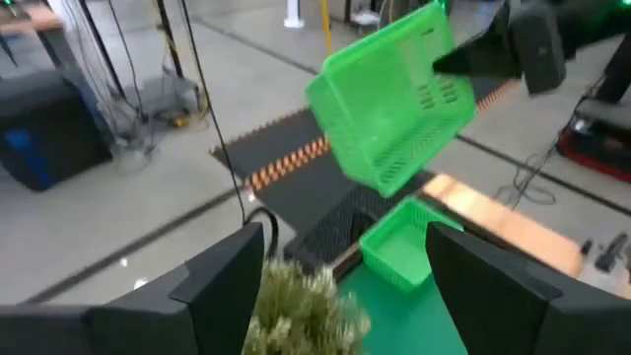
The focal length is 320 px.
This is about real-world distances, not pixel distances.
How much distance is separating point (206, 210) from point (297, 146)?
0.76m

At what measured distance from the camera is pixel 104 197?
74.25 inches

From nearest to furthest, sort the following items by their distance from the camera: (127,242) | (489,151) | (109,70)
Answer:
1. (127,242)
2. (489,151)
3. (109,70)

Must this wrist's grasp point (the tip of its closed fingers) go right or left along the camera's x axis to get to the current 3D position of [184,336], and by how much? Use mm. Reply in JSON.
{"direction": "left", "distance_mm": 33}

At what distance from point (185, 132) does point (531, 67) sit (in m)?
2.50

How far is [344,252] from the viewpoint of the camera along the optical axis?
0.56m

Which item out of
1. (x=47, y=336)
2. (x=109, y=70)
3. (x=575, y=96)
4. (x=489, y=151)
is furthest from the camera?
(x=575, y=96)

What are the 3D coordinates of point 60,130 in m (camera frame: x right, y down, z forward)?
(-1.486, -0.289, 1.823)

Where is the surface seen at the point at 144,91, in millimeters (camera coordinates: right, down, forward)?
(-1450, -748, 2648)

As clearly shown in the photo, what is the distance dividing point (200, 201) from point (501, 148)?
204.4cm

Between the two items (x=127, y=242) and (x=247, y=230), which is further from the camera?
(x=127, y=242)

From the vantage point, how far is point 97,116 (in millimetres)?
2018

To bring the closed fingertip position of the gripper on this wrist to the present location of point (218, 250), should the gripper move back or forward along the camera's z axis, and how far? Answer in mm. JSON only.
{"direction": "back", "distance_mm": 29}

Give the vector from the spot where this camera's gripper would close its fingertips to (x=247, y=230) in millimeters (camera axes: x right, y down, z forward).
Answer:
(-31, -4, -14)

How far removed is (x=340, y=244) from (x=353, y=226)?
31.7cm

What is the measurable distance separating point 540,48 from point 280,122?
7.629 feet

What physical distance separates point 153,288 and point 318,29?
447.9 centimetres

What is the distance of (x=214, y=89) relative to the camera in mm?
2904

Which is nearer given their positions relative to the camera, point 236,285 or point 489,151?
point 236,285

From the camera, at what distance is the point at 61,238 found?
5.433ft

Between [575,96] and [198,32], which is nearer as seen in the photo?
[575,96]

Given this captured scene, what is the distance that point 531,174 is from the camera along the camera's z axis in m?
2.04

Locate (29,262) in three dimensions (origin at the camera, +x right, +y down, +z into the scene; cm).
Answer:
(-140.9, 40.0, 154.1)

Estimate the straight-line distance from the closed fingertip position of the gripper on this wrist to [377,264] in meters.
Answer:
0.42

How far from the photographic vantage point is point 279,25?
4.22 metres

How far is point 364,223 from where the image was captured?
604 millimetres

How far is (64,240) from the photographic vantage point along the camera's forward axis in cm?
164.5
